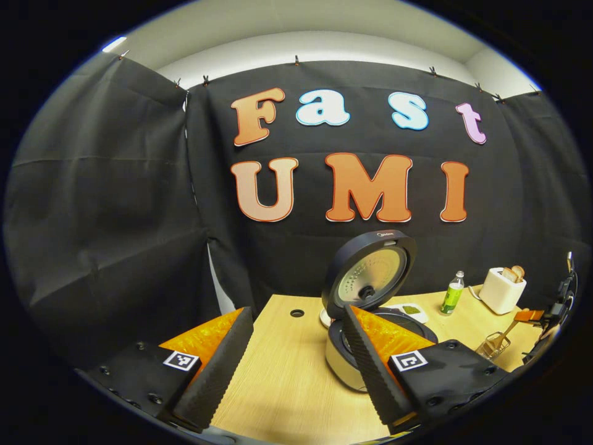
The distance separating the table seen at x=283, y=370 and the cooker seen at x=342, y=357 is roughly 22.6cm.
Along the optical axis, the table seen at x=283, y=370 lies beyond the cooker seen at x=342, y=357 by 9.3cm.
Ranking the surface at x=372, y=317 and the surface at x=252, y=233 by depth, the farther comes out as the surface at x=252, y=233.
